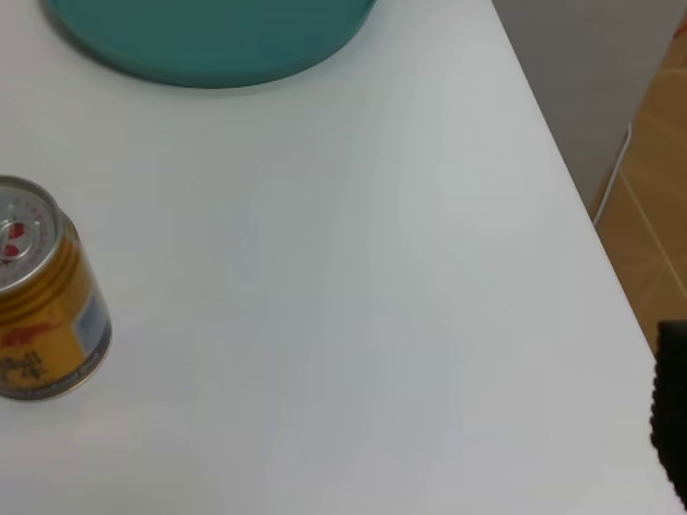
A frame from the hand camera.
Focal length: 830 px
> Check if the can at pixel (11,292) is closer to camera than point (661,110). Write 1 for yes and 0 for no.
1
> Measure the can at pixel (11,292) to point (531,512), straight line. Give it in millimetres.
226 millimetres or so.
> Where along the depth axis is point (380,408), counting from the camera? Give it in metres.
Approximately 0.376 metres.
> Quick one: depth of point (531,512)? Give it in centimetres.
35.4 centimetres from the camera.
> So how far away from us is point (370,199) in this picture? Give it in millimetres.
Its depth is about 449 millimetres.
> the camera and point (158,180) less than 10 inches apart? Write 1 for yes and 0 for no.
0
